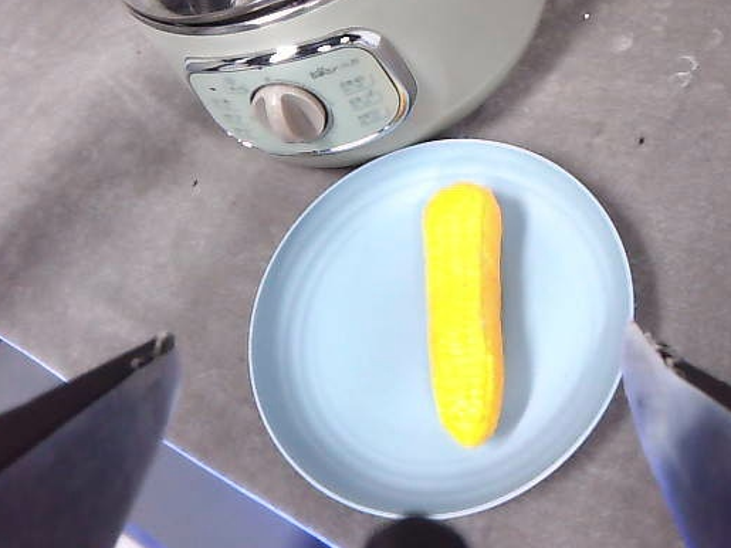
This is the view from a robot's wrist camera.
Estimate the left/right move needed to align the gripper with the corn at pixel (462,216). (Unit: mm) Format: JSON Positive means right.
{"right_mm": 29}
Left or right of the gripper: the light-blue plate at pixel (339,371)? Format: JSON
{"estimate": "left"}
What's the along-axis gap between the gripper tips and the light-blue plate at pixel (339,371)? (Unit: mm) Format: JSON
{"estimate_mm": 179}
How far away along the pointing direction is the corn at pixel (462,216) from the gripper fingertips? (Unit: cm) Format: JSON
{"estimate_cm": 18.8}
